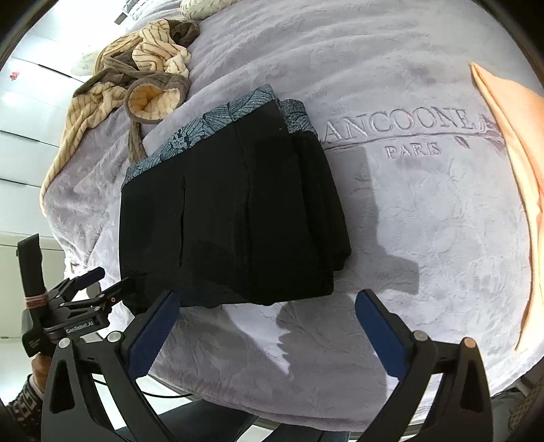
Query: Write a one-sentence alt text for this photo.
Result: A folded black garment lies on a grey fabric surface between two dark gripper fingers, with other cloth items nearby.
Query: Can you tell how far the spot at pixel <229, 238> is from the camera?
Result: Looking through the camera, the spot at pixel <229, 238> is about 0.149 metres away.
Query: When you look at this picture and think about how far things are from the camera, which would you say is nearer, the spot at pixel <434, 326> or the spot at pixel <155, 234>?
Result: Between the spot at pixel <434, 326> and the spot at pixel <155, 234>, the one closer to the camera is the spot at pixel <434, 326>.
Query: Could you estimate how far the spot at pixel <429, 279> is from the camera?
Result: From the look of it, the spot at pixel <429, 279> is 0.125 metres from the camera.
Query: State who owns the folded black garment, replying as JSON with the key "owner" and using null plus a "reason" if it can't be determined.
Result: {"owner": null, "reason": "The photo does not show who owns the garment."}
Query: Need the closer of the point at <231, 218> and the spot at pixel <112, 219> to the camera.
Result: Checking the point at <231, 218> against the spot at pixel <112, 219>, the one with less depth is the point at <231, 218>.
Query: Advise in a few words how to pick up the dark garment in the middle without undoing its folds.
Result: Support it from underneath, keeping it flat.
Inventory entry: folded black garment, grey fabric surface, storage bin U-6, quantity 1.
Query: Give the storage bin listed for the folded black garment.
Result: Bin U-6
